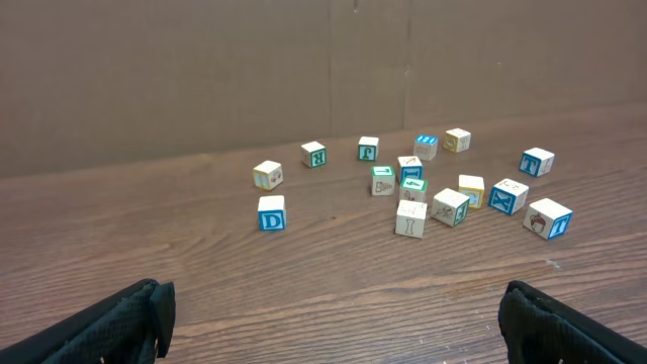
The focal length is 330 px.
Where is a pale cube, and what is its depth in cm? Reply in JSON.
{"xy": [411, 210], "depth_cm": 36.9}
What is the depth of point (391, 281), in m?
0.318
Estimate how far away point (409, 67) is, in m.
0.596
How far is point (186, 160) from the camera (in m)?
0.583
